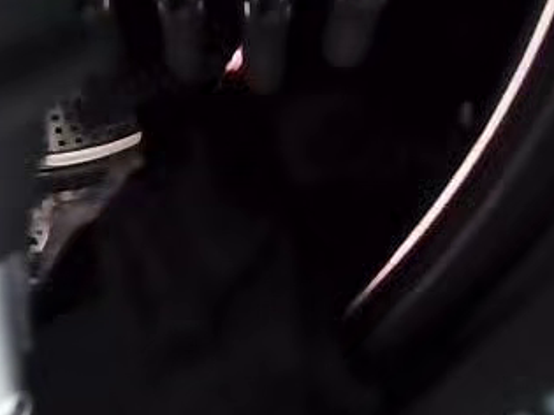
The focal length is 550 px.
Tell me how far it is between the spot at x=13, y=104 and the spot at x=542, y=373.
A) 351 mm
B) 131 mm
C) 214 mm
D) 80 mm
B

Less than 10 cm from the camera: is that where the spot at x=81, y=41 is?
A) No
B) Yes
B

